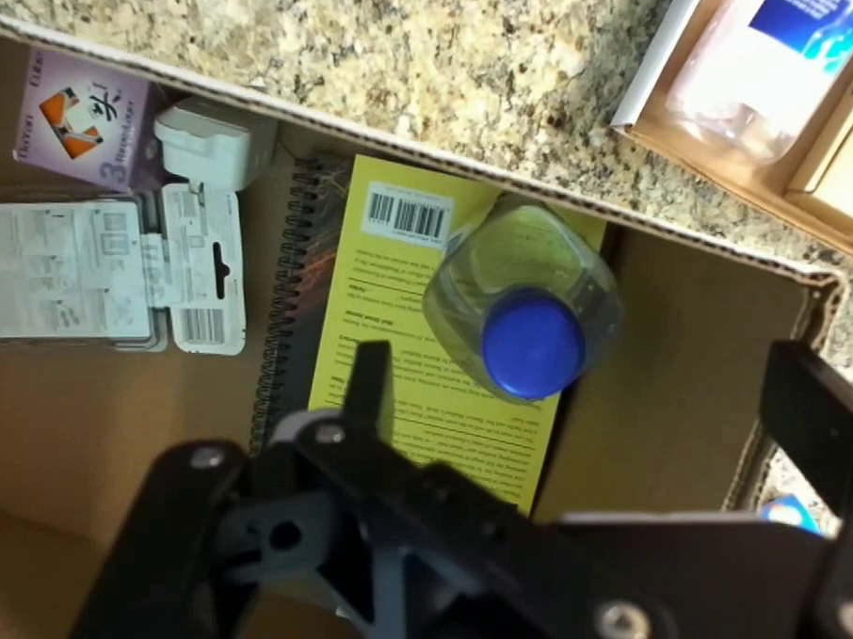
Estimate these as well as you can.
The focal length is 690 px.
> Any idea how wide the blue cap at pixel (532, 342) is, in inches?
1.2
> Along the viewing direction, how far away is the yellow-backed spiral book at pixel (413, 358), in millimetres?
385
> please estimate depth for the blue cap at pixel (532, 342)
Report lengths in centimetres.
19.6
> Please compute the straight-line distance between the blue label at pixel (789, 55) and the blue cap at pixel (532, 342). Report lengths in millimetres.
220
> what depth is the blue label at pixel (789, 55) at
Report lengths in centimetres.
31.9
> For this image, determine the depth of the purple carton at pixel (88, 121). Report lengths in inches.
13.6
